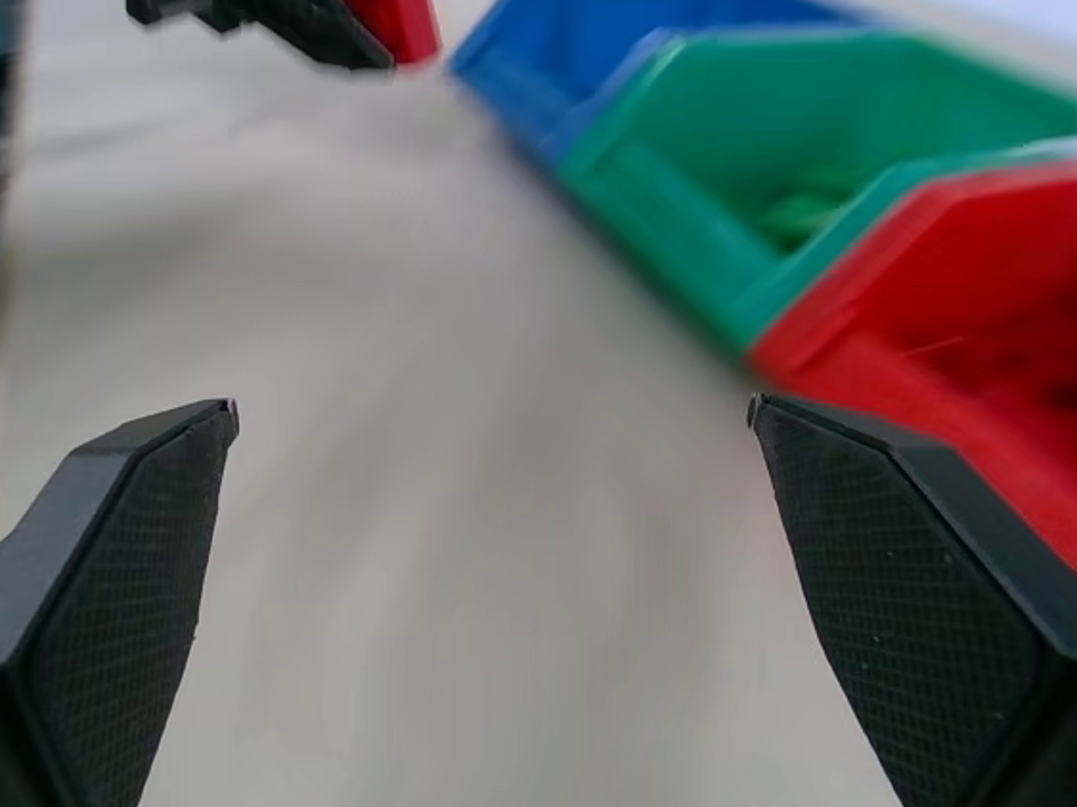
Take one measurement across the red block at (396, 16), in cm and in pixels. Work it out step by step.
Physical size ≈ 2.6 cm
Opposite edges: (365, 24), (433, 7)
Size in pixels = √((433 - 365)² + (24 - 7)²) = 70 px
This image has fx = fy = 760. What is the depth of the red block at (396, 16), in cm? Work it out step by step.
Depth = focal length × physical size / size in pixels = 760 × 2.6 / 70 = 28.2 cm
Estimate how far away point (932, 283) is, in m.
0.217
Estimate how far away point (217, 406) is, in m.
0.095
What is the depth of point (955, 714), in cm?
6.3
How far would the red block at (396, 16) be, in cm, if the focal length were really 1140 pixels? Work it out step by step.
Depth = focal length × physical size / size in pixels = 1140 × 2.6 / 70 = 42.3 cm
